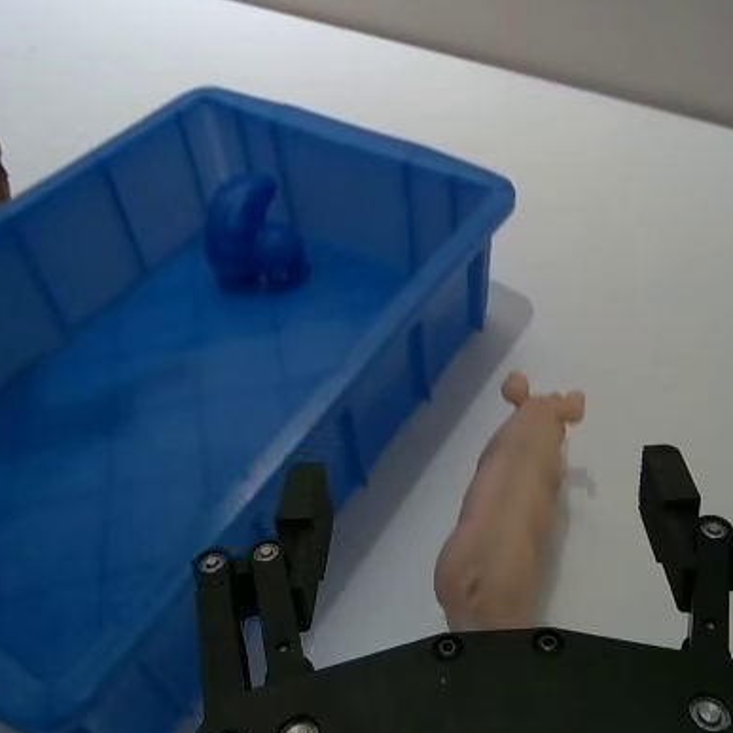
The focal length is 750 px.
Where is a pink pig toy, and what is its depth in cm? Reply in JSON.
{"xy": [489, 563], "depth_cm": 21.5}
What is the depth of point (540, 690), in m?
0.104
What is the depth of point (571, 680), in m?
0.105
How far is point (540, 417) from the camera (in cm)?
25.9
